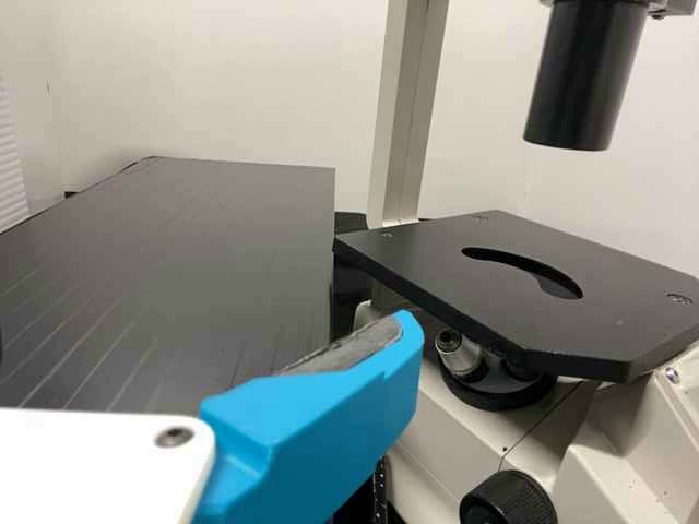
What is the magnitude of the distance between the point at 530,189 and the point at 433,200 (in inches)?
8.66

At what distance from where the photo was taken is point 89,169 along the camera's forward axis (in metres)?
1.067

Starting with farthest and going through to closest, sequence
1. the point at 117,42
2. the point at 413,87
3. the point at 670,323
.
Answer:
the point at 117,42, the point at 413,87, the point at 670,323

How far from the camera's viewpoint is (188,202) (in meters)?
0.560

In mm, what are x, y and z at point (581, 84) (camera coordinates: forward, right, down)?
(265, 124, -94)

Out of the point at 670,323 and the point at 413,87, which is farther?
the point at 413,87

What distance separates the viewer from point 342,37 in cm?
96.2

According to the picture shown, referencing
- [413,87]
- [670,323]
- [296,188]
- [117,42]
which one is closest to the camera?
[670,323]

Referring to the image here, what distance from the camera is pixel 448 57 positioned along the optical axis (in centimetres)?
98.1

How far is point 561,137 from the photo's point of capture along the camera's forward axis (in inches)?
10.98

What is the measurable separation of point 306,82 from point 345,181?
221 millimetres

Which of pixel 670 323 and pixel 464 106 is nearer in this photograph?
pixel 670 323

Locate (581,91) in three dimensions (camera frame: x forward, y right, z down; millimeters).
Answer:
(266, 125, -91)

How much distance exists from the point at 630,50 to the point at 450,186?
0.829 m

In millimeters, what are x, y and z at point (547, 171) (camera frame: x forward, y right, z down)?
(1064, 427, -192)

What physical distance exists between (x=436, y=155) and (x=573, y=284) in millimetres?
790

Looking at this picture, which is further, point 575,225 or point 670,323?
point 575,225

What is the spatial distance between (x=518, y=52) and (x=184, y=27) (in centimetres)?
65.5

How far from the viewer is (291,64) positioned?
98.3 cm

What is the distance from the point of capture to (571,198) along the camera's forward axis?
3.430 ft

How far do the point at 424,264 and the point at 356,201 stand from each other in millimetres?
810

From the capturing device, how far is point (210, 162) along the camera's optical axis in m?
0.743

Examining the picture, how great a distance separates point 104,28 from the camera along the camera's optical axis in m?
0.959
